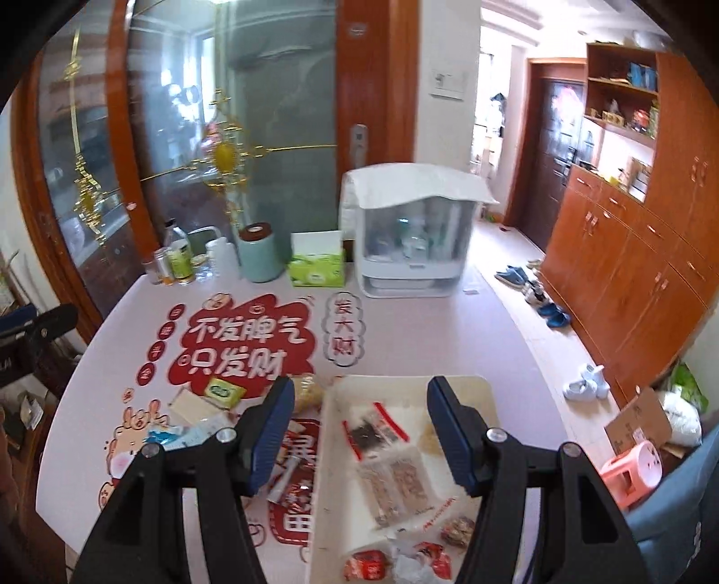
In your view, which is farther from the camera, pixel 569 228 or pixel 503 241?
pixel 503 241

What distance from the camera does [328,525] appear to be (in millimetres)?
277

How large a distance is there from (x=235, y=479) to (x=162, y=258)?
0.813m

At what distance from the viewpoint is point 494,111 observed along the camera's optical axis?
2216 millimetres

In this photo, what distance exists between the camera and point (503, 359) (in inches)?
20.06

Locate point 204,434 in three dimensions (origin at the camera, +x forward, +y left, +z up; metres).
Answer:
(0.339, 0.237, -0.191)

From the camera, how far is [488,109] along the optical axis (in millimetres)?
2243

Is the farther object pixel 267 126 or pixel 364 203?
pixel 267 126

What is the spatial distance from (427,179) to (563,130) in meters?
2.702

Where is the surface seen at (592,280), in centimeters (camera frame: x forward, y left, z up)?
(135.0, -155.7, 18.9)

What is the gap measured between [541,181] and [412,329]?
9.407 ft

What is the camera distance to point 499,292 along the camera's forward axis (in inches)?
73.40

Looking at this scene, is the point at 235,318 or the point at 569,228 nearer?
the point at 235,318

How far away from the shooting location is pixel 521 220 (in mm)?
2751

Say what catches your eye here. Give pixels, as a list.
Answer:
- glass door (288, 135)

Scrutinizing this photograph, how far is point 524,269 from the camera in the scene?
2.096m

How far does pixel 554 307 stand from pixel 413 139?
1.757 metres

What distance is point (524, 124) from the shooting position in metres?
2.049
